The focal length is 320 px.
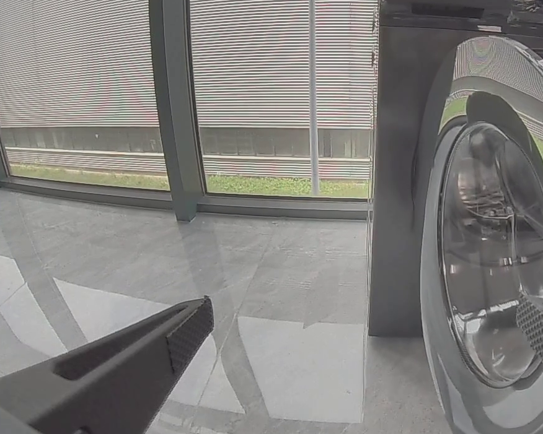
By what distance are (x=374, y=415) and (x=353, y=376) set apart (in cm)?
10.8

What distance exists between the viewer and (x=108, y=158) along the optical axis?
1.56 metres

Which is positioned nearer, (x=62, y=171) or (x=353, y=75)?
(x=353, y=75)

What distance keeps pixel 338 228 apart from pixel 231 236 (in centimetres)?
41.4

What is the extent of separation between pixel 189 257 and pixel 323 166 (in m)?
0.62

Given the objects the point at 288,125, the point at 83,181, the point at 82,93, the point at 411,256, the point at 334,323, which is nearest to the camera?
the point at 411,256

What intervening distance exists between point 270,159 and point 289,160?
0.08 meters

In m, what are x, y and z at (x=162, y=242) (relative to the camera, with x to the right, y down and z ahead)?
(-0.423, 0.105, 1.284)

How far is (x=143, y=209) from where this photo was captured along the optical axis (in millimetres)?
1535

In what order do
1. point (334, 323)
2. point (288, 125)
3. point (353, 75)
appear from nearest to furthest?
point (334, 323), point (353, 75), point (288, 125)

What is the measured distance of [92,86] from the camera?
54.90 inches

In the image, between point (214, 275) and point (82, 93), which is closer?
point (214, 275)

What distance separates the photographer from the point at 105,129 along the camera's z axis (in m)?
1.49

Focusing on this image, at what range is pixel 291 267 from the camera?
3.563 feet

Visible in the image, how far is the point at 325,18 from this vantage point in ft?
3.26

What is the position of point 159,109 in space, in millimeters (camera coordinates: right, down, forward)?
(-437, -387, 1183)

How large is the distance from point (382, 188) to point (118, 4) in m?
1.36

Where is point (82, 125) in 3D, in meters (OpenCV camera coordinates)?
(-0.965, -0.402, 1.519)

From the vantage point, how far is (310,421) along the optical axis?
637 millimetres

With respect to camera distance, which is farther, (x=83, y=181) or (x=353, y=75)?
(x=83, y=181)

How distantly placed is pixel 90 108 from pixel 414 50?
1531 millimetres

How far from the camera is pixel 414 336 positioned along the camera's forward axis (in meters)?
0.75

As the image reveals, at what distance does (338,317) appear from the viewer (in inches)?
34.26
